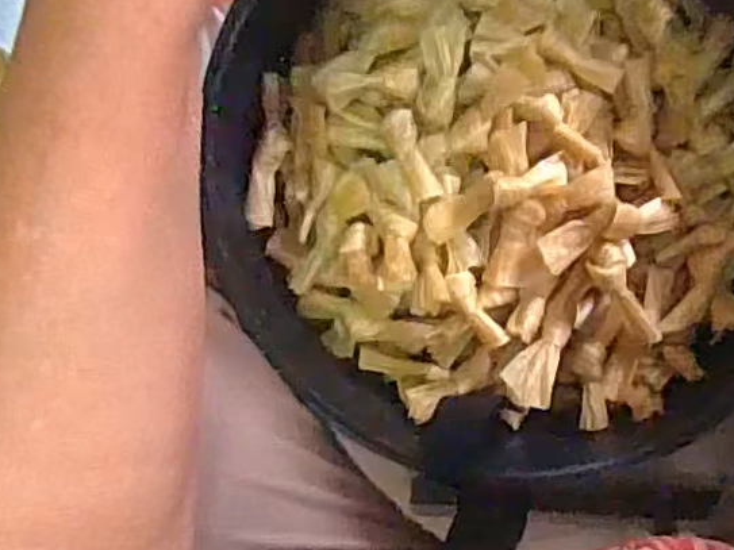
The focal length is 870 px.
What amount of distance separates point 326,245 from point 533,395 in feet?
0.436

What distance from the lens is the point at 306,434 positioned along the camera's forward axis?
1.363 feet

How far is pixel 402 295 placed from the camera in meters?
0.464

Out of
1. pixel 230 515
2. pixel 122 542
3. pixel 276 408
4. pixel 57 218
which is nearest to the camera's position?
pixel 57 218

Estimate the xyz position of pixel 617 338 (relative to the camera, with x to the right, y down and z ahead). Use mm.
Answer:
(137, 35, 458)

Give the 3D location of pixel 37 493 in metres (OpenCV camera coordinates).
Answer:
(-0.091, 0.062, 0.259)

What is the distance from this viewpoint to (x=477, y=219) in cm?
44.7

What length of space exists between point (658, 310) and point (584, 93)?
0.407 feet

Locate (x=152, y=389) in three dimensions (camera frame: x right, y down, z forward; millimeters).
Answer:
(-64, 35, 276)

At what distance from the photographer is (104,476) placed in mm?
271

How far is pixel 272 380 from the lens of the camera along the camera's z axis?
0.409 meters

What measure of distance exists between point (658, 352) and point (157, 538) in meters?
0.279

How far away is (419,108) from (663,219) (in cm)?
13.8

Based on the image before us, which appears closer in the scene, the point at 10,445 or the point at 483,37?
the point at 10,445

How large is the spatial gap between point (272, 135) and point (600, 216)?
176mm

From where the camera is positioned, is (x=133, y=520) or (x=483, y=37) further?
(x=483, y=37)

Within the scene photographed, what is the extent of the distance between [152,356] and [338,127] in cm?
23.1

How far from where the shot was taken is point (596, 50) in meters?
0.453

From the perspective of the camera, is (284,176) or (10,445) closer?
(10,445)

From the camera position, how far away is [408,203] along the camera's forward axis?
44.2 centimetres

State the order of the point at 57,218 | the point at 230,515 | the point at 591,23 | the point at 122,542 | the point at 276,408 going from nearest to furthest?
the point at 57,218
the point at 122,542
the point at 230,515
the point at 276,408
the point at 591,23

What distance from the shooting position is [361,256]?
439 millimetres

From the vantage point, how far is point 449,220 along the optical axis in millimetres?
439
